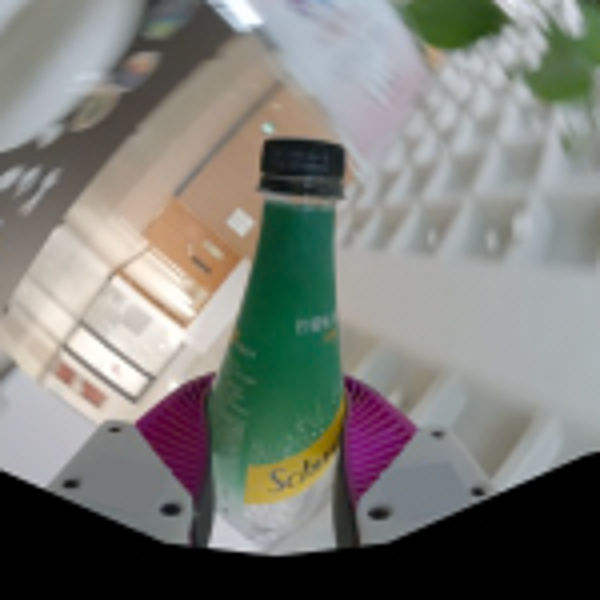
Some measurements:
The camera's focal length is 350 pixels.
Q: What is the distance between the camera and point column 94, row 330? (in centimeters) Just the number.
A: 571.9
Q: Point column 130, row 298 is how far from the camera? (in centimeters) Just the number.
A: 599.0
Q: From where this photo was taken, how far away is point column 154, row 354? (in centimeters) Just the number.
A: 635.2
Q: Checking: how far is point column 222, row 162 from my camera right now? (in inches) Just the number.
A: 250.8
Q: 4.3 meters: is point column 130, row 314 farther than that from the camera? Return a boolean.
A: True
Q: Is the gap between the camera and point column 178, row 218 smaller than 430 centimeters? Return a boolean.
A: False
